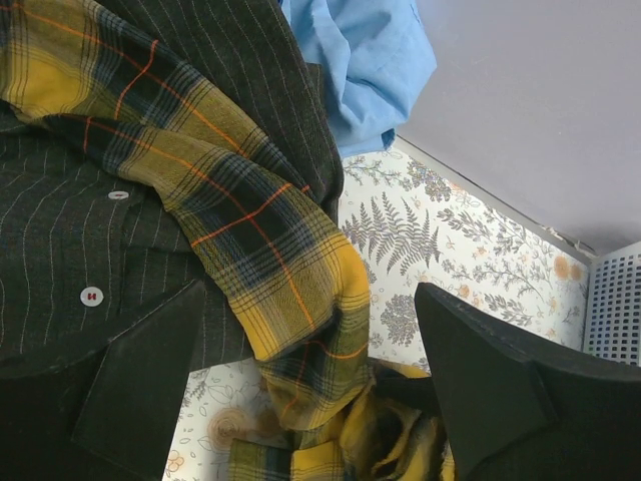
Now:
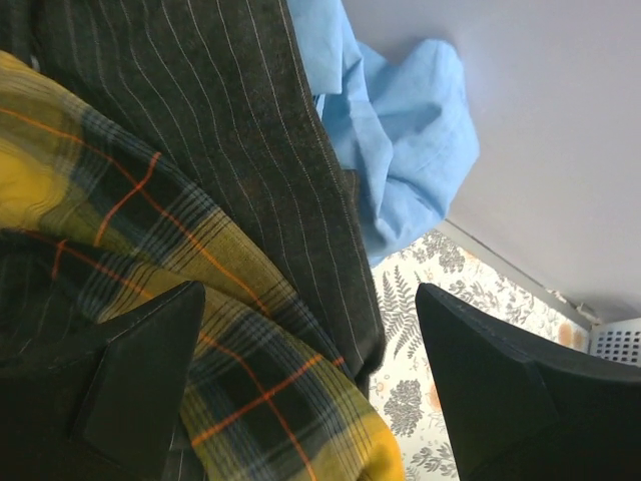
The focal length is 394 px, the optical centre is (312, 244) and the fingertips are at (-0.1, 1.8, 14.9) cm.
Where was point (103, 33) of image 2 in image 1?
out of view
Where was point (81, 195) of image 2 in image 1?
[102, 87]
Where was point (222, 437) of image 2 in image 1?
[214, 241]
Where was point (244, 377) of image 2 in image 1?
[231, 204]
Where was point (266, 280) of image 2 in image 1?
[244, 129]
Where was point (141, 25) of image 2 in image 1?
out of view
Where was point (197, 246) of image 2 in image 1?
[190, 108]
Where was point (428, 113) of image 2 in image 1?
[380, 21]
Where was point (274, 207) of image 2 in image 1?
[244, 69]
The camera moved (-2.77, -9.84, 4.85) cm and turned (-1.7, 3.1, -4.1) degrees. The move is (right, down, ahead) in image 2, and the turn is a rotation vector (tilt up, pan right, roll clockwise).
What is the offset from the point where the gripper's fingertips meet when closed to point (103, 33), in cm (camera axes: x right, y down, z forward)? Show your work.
Same point in image 1: out of view, so can't triangulate
Estimated depth ~ 17.4 cm
Right of the camera ~ -9.4 cm
Down from the camera ~ -9.4 cm
Offset = (right, down, depth) - fingertips = (-9.4, -9.4, 17.4) - (-0.1, 1.8, 14.9) = (-9.3, -11.2, 2.5) cm
Between the fingers? no
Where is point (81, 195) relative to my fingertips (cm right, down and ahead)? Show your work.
Same point in image 1: (102, 87)
Lens distortion: small
With the camera's turn undone = (102, 87) rotated by (1.7, -3.1, 4.1) degrees = (84, 52)
Parallax in y = 52 - 195 = -143 px
Pixels from centre = 52 - 244 = -192 px
Depth = (focal length * move down - pixels from centre * move ahead) / parallax = (394 * (-9.84) - (-192) * 4.85) / (-143) = (-3876.96 - (-931.2)) / (-143) = -2945.76 / (-143) = 20.6 cm
Right of the camera = (x - centre x) * depth / focal length = (81 - 312) * 20.6 / 394 = -12.1 cm
Down from the camera = (y - centre y) * depth / focal length = (195 - 244) * 20.6 / 394 = -2.6 cm
Offset = (right, down, depth) - fingertips = (-12.1, -2.6, 20.6) - (-0.1, 1.8, 14.9) = (-12.0, -4.4, 5.7) cm
Between the fingers? no
